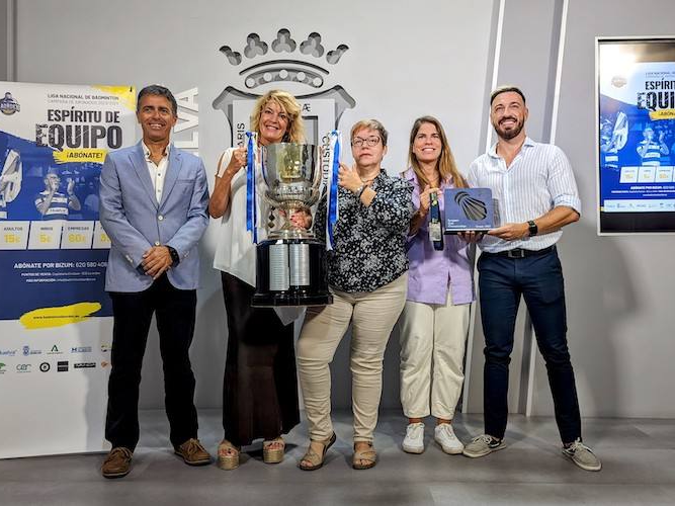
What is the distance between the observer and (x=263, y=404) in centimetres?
235

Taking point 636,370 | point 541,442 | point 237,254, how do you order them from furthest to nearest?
point 636,370, point 541,442, point 237,254

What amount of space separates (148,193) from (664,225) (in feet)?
8.87

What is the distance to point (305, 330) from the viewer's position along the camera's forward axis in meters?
2.30

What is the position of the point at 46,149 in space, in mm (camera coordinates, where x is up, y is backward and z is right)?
(462, -2586, -1298)

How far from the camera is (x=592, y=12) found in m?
3.21

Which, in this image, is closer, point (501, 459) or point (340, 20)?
point (501, 459)

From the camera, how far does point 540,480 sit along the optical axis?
7.18ft

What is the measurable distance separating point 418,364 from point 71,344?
1536 millimetres

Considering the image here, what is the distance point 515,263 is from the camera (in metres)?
2.40

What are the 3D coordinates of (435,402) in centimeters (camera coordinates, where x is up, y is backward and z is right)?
(-66, -255, 43)

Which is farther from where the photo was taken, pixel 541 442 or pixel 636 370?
pixel 636 370

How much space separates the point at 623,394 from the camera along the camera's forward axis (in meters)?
3.19

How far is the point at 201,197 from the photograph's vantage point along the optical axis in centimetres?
244

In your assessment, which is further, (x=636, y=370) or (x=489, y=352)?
(x=636, y=370)

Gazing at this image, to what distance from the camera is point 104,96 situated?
2.61 m

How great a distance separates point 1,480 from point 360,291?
1582 millimetres

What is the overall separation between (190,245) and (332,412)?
1.44 m

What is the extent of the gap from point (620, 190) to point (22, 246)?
3038 millimetres

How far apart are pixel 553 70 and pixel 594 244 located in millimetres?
1010

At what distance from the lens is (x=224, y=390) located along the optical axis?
2.36 meters

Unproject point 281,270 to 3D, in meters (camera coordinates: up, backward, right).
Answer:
(-0.06, -1.98, -0.19)

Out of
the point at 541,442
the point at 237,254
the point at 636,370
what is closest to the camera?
the point at 237,254
